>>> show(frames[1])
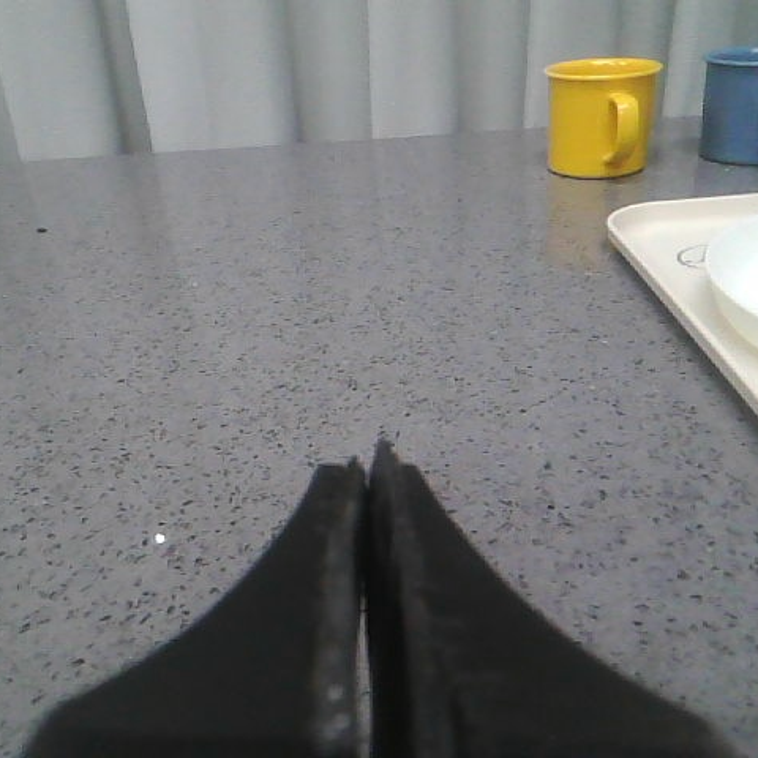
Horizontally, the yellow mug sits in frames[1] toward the right.
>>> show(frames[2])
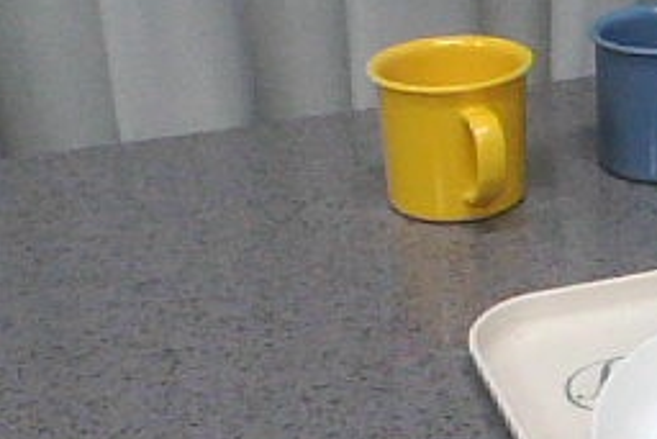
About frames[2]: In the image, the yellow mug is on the right.
